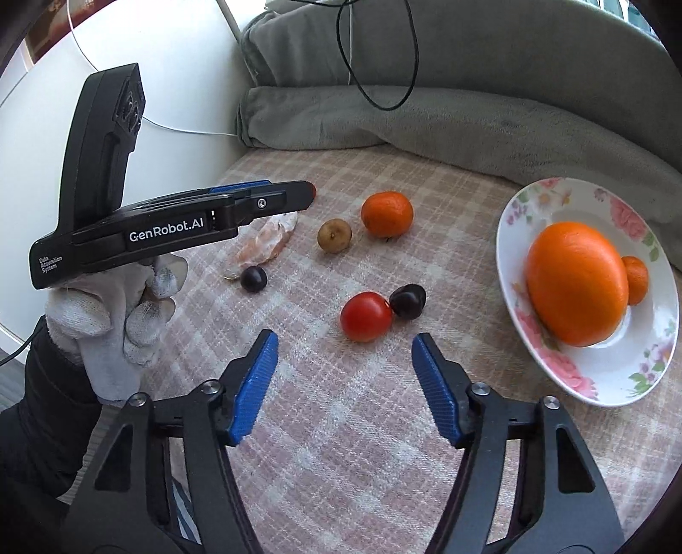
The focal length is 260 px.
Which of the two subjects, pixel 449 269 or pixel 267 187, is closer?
pixel 267 187

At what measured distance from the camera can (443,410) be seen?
74mm

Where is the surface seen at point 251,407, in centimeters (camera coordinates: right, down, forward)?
(-3.2, 4.9, 7.9)

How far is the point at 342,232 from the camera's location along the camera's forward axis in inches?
8.09

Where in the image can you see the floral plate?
(597, 375)

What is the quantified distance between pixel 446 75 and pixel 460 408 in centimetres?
28.7

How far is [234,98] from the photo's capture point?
13.84 inches

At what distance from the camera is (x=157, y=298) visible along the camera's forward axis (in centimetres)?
13.6

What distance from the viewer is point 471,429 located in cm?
5.9

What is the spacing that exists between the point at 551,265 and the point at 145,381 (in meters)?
0.350

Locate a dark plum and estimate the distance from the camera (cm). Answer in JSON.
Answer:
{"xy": [408, 301], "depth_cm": 15.9}

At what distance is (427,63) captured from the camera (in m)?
0.202

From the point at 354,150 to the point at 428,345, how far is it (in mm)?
270

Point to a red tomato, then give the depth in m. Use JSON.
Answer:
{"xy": [366, 316], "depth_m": 0.155}

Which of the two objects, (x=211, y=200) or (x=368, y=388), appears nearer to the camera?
(x=211, y=200)

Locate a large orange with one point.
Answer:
[576, 283]

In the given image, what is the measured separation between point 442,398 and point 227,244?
0.855 feet

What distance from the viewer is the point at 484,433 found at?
0.053 metres

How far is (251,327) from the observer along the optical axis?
201mm

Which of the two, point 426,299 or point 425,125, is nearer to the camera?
point 426,299

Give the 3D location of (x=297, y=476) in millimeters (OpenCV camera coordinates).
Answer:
(-29, 132, 127)

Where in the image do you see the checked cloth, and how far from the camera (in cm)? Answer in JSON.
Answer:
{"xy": [362, 426], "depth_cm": 13.9}
